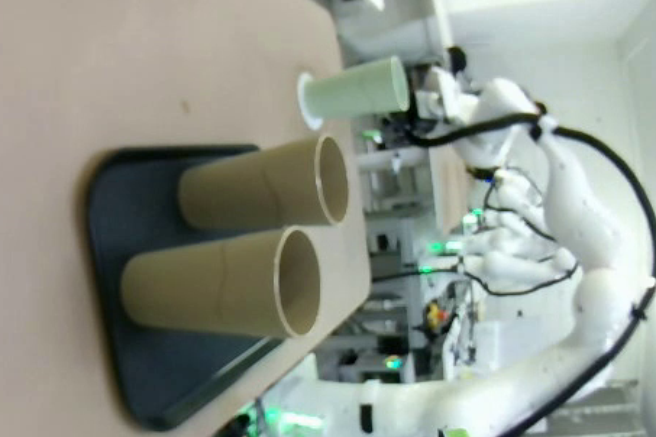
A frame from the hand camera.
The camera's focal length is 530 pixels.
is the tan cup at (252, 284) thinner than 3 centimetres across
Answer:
nope
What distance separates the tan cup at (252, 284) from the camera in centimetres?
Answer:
37.1 centimetres
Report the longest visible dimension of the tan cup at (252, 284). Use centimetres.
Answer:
16.8 centimetres
